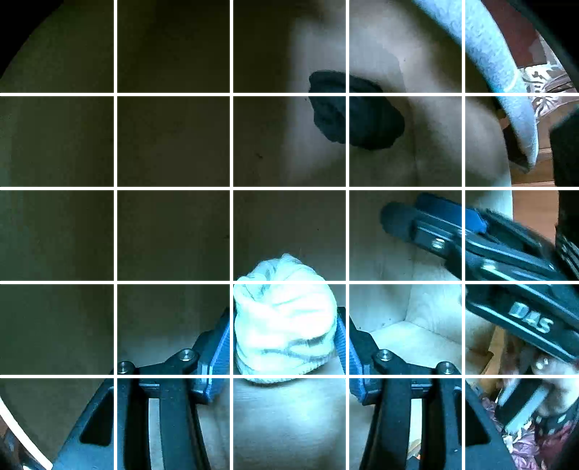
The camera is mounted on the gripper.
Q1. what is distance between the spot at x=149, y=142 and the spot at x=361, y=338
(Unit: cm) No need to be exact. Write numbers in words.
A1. Sixteen centimetres

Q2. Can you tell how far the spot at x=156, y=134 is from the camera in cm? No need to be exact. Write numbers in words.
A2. Eleven centimetres

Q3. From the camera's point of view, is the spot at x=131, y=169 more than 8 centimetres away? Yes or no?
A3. Yes

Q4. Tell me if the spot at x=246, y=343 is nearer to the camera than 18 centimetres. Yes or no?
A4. Yes

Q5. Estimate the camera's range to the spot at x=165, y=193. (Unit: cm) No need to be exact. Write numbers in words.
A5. Twelve centimetres

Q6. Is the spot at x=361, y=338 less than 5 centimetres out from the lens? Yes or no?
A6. No

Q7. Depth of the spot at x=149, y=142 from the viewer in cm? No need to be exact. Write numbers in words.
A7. Eleven centimetres

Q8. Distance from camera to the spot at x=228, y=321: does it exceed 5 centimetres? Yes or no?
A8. Yes

